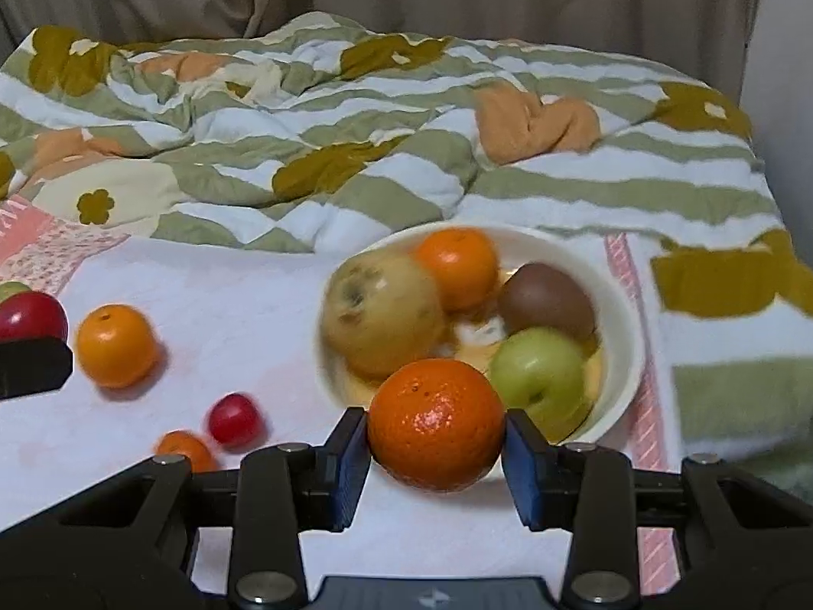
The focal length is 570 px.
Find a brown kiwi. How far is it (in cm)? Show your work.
Pixel: (547, 298)
Edges: (500, 293), (595, 310)
Apparent span = sqrt((595 - 500)^2 + (310 - 293)^2) = 97 px
Physical span: about 5.9 cm
Distance = focal length * physical span / apparent span = 570 * 5.9 / 97 = 34.7 cm
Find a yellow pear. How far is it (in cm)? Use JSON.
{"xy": [382, 314], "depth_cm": 30.3}
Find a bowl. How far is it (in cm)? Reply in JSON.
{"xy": [627, 352], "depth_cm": 32.1}
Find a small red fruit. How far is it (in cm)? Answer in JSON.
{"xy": [233, 419], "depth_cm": 30.3}
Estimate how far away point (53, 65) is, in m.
0.97
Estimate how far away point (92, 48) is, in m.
1.00
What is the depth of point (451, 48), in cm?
113.3
